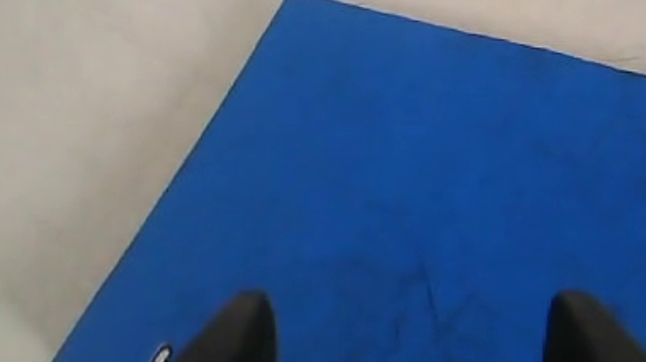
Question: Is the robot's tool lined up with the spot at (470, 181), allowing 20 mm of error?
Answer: No

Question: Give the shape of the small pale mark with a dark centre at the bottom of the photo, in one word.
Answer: oval

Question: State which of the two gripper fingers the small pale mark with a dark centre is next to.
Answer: the left finger

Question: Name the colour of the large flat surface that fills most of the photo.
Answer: blue

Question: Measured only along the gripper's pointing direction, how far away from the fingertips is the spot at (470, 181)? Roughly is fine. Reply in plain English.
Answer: About 133 mm, forward only.

